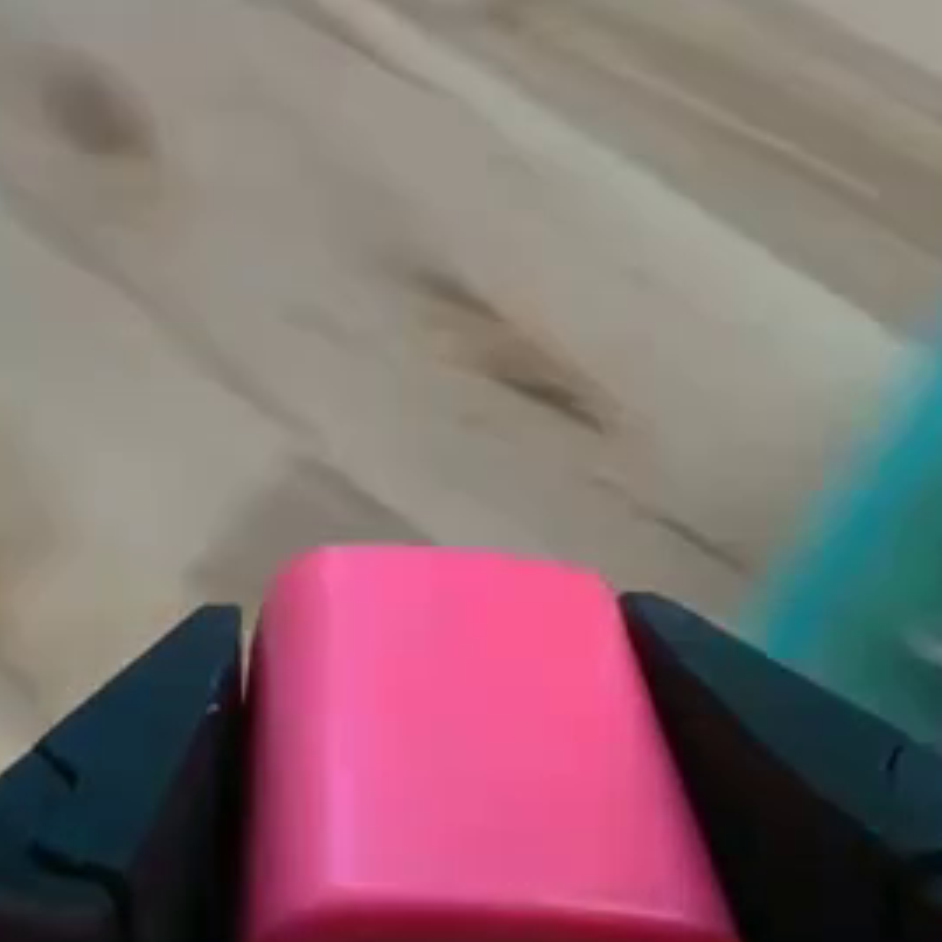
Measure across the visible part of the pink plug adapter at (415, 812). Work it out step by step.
Physical size ≈ 2.9 cm
Opposite edges: (253, 812), (691, 812)
Size in the image = 691 - 253 = 438 px
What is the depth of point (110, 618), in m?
0.249
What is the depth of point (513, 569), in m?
0.097
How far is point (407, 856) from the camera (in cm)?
6.9
